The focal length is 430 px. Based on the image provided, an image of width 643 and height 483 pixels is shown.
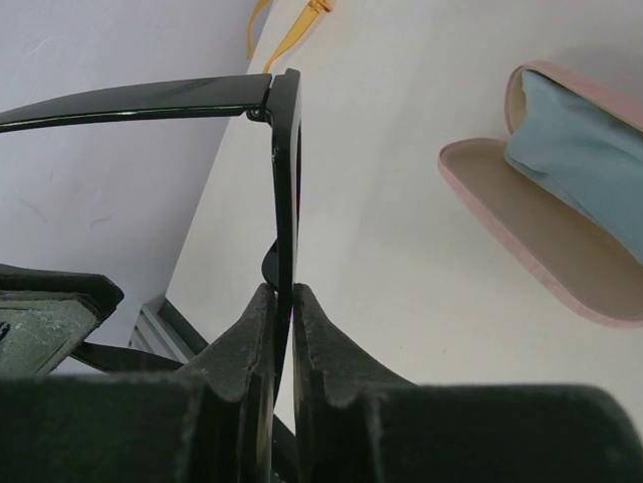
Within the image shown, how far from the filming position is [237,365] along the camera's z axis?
7.9cm

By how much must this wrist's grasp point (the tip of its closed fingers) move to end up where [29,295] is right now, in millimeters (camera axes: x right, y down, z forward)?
(-95, 3, 3)

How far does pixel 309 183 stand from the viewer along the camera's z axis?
0.483 meters

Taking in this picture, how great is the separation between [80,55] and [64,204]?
21.9 cm

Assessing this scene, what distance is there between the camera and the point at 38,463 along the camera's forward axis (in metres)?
0.028

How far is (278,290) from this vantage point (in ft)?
0.399

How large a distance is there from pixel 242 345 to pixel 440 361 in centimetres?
25.5

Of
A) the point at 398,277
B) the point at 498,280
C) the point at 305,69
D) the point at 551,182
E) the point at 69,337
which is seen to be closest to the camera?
the point at 69,337

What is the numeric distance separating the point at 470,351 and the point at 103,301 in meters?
0.238

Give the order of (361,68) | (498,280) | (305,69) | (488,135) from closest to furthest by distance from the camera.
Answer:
1. (498,280)
2. (488,135)
3. (361,68)
4. (305,69)

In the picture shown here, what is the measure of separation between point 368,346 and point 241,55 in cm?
57.8

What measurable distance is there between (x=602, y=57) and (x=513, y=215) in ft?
0.424

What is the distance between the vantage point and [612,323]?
0.209 m

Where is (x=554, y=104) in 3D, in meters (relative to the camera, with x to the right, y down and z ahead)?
(0.136, -0.081, 0.263)

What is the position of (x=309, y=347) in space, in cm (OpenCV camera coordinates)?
(-0.3, 2.2, 9.0)

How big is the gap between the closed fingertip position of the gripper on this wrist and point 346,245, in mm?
271

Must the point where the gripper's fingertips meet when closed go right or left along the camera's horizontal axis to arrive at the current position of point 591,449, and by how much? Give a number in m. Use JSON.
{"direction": "right", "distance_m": 0.032}

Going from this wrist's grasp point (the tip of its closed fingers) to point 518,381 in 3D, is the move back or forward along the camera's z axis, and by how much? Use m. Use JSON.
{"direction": "forward", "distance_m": 0.126}

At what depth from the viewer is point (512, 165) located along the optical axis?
304 mm

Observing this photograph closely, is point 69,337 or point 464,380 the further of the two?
point 464,380

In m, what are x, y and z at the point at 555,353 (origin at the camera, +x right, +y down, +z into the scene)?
(0.137, 0.066, 0.264)

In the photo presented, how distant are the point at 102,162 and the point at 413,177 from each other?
501 millimetres

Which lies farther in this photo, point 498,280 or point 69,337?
point 498,280

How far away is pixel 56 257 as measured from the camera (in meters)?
0.637

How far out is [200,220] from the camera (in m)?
0.665

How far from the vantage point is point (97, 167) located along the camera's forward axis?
643mm

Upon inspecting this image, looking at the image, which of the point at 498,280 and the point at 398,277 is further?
the point at 398,277
